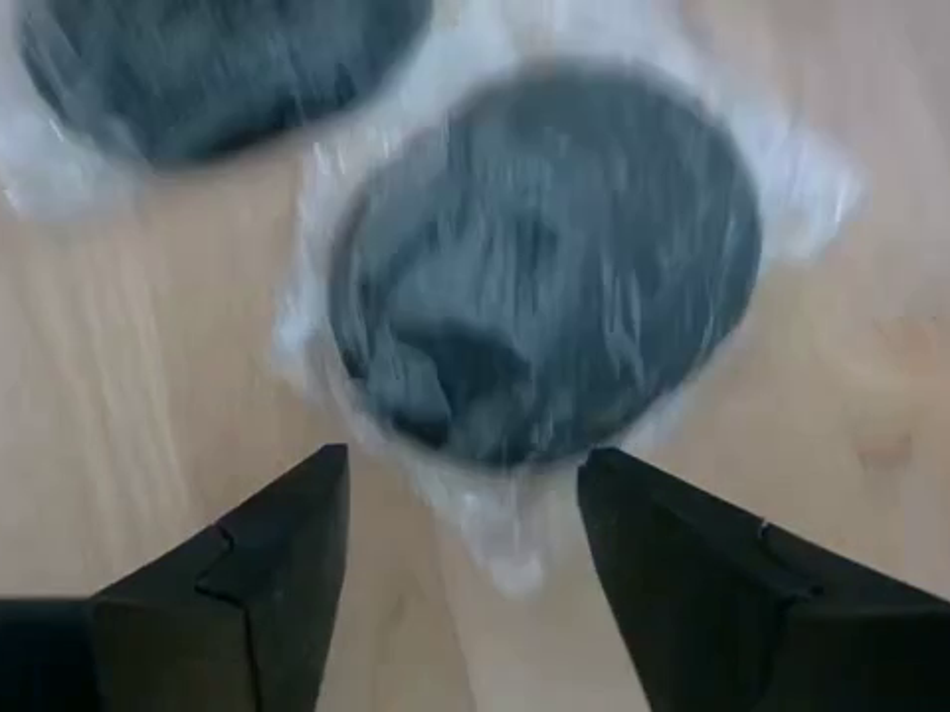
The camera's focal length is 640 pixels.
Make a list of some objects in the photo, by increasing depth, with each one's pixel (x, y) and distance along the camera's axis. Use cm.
dark round plastic-wrapped disc: [539, 267]; 13.7 cm
dark round plastic-wrapped disc: [163, 84]; 14.8 cm

